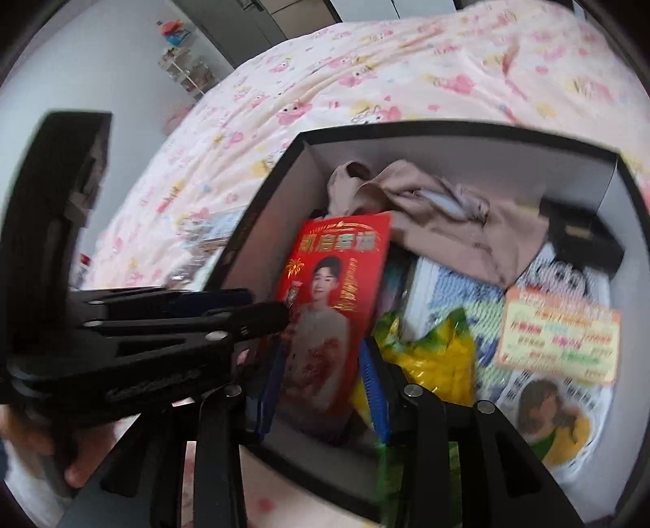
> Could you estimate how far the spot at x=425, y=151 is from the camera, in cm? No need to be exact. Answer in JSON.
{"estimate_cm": 17}
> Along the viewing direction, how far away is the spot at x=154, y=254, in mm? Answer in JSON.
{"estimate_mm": 416}
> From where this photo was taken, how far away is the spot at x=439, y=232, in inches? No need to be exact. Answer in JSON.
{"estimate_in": 7}
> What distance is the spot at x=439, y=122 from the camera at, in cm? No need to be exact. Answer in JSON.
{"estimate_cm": 14}
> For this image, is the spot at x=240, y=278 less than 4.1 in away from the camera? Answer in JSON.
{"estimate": false}
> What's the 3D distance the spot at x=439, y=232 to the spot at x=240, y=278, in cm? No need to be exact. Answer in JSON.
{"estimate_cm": 15}
